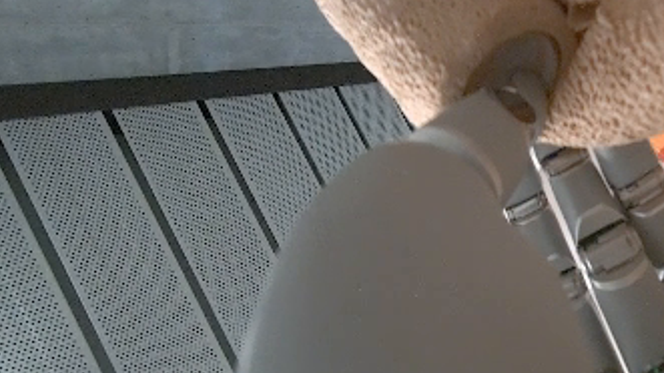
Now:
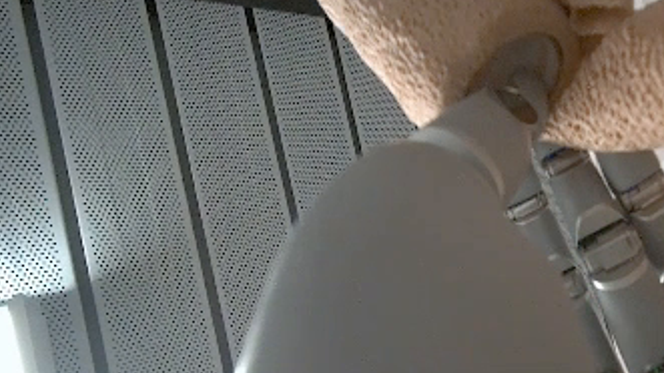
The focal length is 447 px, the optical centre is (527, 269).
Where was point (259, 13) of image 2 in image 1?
[121, 113]
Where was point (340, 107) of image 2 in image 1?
[233, 185]
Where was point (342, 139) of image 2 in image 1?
[242, 217]
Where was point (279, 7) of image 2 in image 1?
[142, 101]
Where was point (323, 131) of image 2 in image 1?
[221, 214]
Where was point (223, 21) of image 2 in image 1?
[81, 131]
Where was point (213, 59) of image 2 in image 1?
[78, 172]
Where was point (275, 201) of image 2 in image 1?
[182, 300]
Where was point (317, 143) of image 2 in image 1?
[217, 228]
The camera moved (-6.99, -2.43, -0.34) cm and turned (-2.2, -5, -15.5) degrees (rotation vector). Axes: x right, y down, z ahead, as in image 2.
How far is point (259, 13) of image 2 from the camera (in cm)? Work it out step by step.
Match in image 1: (121, 113)
Lens distortion: small, but non-square pixels can throw off triangulation
Depth by eye ≈ 116.1 cm
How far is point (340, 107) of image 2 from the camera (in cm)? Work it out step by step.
Match in image 1: (233, 185)
Lens distortion: small, but non-square pixels can throw off triangulation
Depth by eye ≈ 125.1 cm
